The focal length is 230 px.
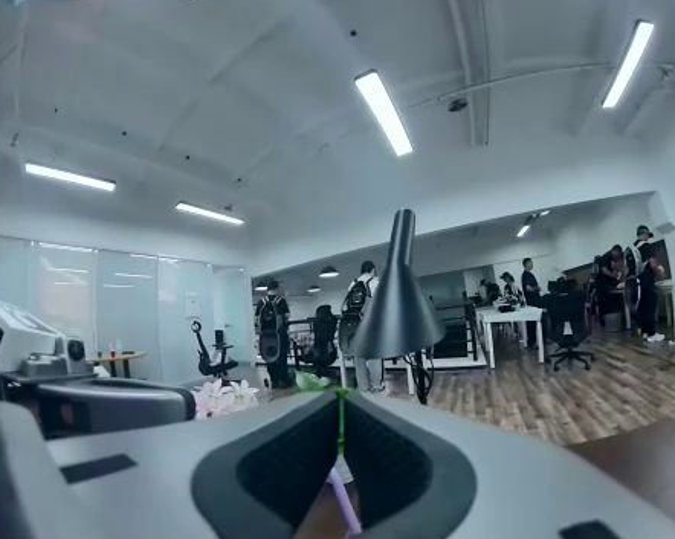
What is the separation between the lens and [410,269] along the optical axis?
1.177 ft

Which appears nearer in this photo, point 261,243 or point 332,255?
point 332,255

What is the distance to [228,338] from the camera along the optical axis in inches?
181.01

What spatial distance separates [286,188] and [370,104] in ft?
10.001

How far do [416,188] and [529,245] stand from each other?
2910 millimetres

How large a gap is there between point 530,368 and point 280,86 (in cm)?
459.5

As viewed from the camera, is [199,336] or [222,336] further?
[222,336]

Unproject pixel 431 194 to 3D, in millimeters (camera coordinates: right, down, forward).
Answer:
(1487, -1214, 3453)

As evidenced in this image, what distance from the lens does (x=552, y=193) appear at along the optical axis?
2478mm

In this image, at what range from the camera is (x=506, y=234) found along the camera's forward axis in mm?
4283

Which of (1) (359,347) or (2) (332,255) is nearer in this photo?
(1) (359,347)

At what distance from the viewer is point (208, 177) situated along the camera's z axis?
3688mm

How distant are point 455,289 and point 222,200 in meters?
5.303

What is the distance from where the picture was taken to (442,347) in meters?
3.773

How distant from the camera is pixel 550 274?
12.298 ft

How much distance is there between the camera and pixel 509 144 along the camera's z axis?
9.299 ft

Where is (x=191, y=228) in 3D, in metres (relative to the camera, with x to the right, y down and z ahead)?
(-3.027, -0.884, 4.376)

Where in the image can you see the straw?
(342,497)
